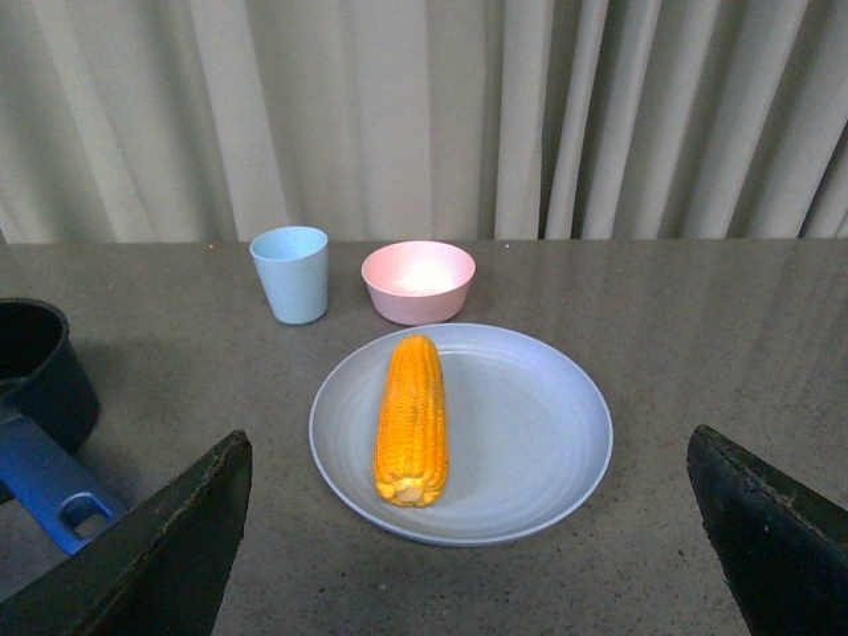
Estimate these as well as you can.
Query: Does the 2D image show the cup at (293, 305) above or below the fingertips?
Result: above
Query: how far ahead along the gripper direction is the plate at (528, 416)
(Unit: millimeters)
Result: ~253 millimeters
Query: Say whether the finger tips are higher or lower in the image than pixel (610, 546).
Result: higher
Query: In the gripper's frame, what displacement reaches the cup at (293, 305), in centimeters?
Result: left by 14.0 centimeters / down by 17.8 centimeters / forward by 38.9 centimeters
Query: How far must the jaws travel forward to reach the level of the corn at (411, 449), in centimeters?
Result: ~17.9 centimeters
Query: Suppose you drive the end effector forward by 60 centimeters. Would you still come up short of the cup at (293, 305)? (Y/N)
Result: N
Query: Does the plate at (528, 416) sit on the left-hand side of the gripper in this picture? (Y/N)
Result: N
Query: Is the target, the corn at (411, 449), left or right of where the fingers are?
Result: left
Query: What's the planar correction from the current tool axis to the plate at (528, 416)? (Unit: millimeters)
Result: right by 74 millimeters / down by 205 millimeters
